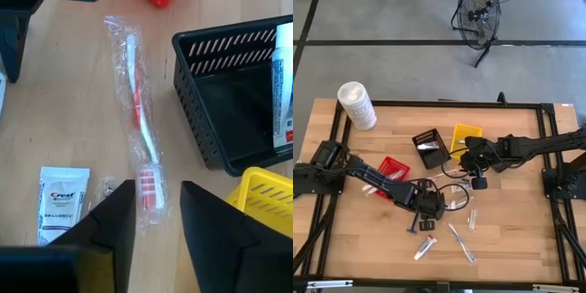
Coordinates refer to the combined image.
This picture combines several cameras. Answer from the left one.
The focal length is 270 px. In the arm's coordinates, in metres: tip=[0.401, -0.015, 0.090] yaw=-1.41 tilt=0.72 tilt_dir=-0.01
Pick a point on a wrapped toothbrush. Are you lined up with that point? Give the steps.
Wrapped toothbrush: pixel (141, 124)
Going straight down, the gripper lands at: (130, 217)
Gap right in the picture ≈ 0.008 m
Gap up in the picture ≈ 0.076 m
Picture right, in the arm's axes = (cos(yaw), sin(yaw)) = (cos(-1.41), sin(-1.41)) = (0.160, -0.987)
Picture up, in the arm's axes = (-sin(yaw), cos(yaw)) = (0.987, 0.160)
Move = gap right * picture right + gap up * picture up = 0.008 * (0.160, -0.987) + 0.076 * (0.987, 0.160) = (0.076, 0.004) m
New position = tip + move = (0.401, -0.015) + (0.076, 0.004) = (0.477, -0.011) m
Length of the move = sqrt(0.076^2 + 0.004^2) = 0.076 m
Lined up (within 0.02 m)? 0.076 >= 0.02, so no
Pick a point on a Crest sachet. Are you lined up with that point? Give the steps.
Crest sachet: pixel (63, 206)
Going straight down, the gripper lands at: (130, 217)
Gap right in the picture ≈ -0.050 m
Gap up in the picture ≈ 0.005 m
Picture right, in the arm's axes = (cos(yaw), sin(yaw)) = (cos(-1.41), sin(-1.41)) = (0.160, -0.987)
Picture up, in the arm's axes = (-sin(yaw), cos(yaw)) = (0.987, 0.160)
Move = gap right * picture right + gap up * picture up = -0.050 * (0.160, -0.987) + 0.005 * (0.987, 0.160) = (-0.003, 0.050) m
New position = tip + move = (0.401, -0.015) + (-0.003, 0.050) = (0.398, 0.035) m
Length of the move = sqrt((-0.003)^2 + 0.050^2) = 0.050 m
Lined up (within 0.02 m)? 0.050 >= 0.02, so no
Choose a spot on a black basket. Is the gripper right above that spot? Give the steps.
Black basket: pixel (220, 91)
Going straight down, the gripper lands at: (130, 217)
Gap right in the picture ≈ 0.084 m
Gap up in the picture ≈ 0.116 m
Picture right, in the arm's axes = (cos(yaw), sin(yaw)) = (cos(-1.41), sin(-1.41)) = (0.160, -0.987)
Picture up, in the arm's axes = (-sin(yaw), cos(yaw)) = (0.987, 0.160)
Move = gap right * picture right + gap up * picture up = 0.084 * (0.160, -0.987) + 0.116 * (0.987, 0.160) = (0.128, -0.064) m
New position = tip + move = (0.401, -0.015) + (0.128, -0.064) = (0.529, -0.079) m
Length of the move = sqrt(0.128^2 + (-0.064)^2) = 0.143 m
Lined up (within 0.02 m)? 0.143 >= 0.02, so no
